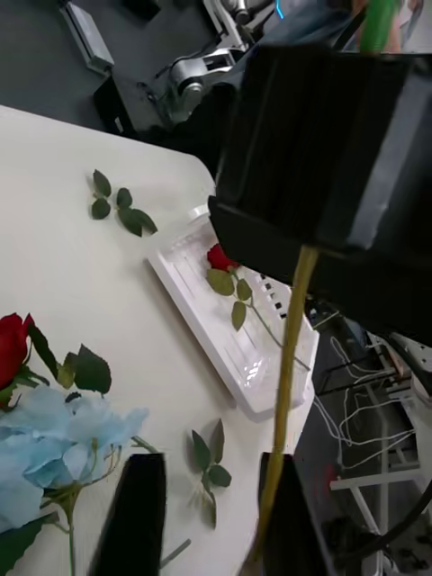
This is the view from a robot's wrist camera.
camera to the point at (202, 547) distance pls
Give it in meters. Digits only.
0.44
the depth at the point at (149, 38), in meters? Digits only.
3.22
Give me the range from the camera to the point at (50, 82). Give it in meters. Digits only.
1.81
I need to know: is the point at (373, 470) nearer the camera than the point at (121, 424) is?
No
